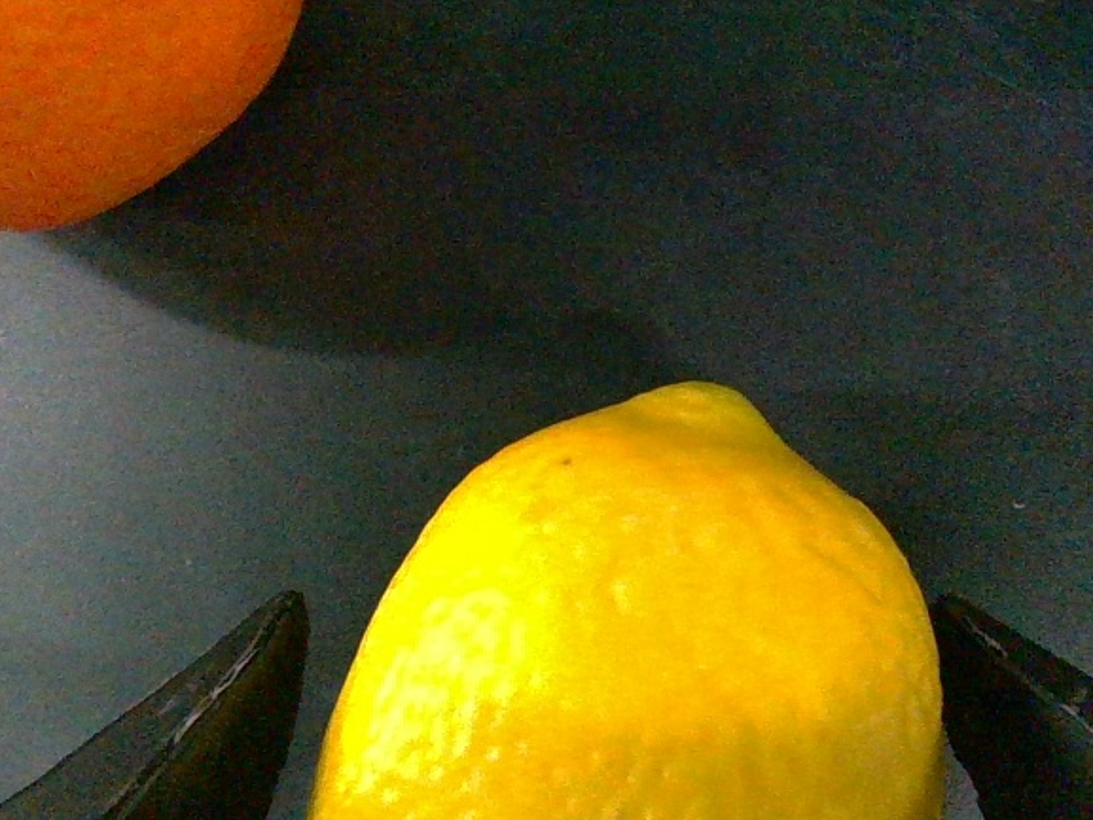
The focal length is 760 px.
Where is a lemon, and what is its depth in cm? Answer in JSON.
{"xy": [633, 652], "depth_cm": 6.3}
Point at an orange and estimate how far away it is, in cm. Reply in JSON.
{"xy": [95, 86], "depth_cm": 8.0}
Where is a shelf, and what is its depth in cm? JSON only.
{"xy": [794, 237], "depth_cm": 12.1}
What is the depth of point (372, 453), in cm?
12.2
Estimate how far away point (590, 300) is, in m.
0.123
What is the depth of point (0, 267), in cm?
12.6
